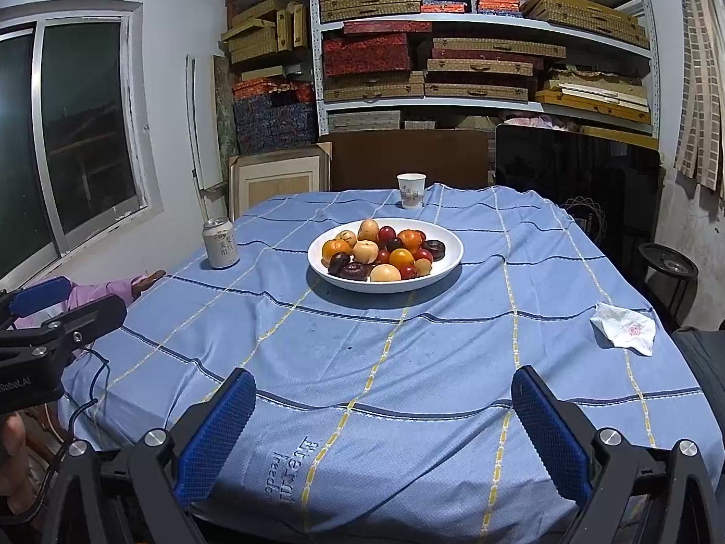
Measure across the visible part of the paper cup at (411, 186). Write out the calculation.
Real size ≈ 9.0 cm
Edges: (411, 173), (411, 208)
Apparent size = 208 - 173 = 35 px
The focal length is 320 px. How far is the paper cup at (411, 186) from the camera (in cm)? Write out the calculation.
Depth = focal length · real size / apparent size = 320 · 9.0 / 35 = 82.3 cm
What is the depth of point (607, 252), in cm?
147.1
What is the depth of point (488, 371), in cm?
31.5
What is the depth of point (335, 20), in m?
1.261
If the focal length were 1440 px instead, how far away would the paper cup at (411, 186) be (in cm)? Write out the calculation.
Depth = focal length · real size / apparent size = 1440 · 9.0 / 35 = 370.3 cm
